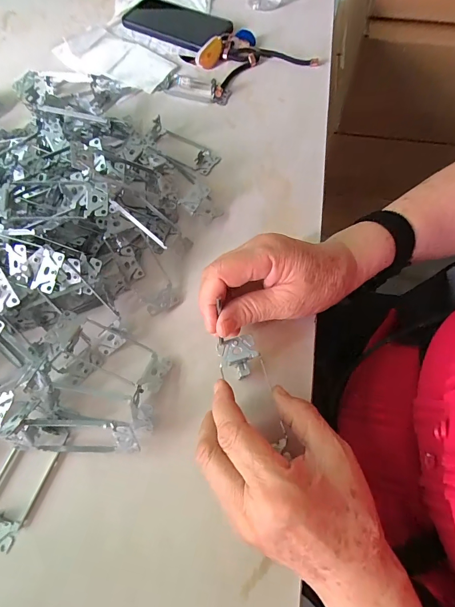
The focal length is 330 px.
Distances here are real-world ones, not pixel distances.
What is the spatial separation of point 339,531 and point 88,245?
31.8 cm

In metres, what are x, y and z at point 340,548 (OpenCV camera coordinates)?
(0.066, 0.142, 0.197)

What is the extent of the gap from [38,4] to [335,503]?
30.93 inches

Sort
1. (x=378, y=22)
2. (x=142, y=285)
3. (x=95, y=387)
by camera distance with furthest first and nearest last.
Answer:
1. (x=378, y=22)
2. (x=142, y=285)
3. (x=95, y=387)

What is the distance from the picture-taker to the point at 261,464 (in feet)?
0.671

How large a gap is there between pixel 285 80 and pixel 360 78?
34.0 centimetres

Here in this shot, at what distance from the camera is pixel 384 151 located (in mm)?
848

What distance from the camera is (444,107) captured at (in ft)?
2.393

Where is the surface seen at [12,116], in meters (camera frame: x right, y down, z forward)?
(-0.285, -0.247, 0.434)

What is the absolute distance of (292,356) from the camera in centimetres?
31.0

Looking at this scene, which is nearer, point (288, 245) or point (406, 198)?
point (288, 245)

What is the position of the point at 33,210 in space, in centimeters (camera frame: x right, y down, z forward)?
(-19.1, -9.1, 32.3)

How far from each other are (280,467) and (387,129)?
0.855 meters

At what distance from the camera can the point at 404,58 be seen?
0.642 m

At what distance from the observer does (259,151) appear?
0.400 m

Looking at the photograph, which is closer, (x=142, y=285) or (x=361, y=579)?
(x=361, y=579)

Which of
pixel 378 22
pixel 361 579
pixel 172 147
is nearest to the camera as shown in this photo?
pixel 361 579

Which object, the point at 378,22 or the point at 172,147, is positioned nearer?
the point at 172,147

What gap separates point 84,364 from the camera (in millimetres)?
299

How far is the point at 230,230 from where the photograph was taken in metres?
0.362

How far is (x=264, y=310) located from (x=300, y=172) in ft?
0.667

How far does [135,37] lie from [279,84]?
0.237m

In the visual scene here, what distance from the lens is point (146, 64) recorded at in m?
0.466
